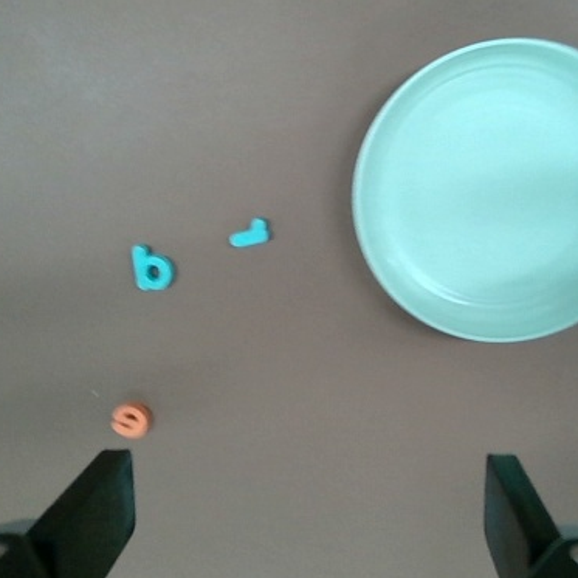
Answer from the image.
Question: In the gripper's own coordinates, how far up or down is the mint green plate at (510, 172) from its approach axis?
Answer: Up 8.3cm

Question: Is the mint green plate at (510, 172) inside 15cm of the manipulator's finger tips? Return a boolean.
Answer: False

